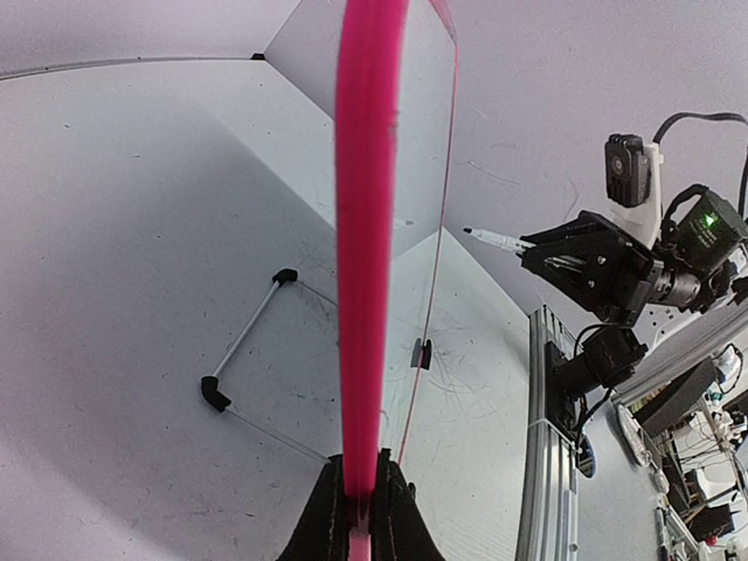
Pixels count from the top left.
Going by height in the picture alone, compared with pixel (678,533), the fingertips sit higher.
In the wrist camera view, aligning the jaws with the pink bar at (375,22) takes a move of 0.1 centimeters right and 9.5 centimeters up.
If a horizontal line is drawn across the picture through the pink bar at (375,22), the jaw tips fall below it.
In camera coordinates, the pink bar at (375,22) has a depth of 3.5 centimeters.
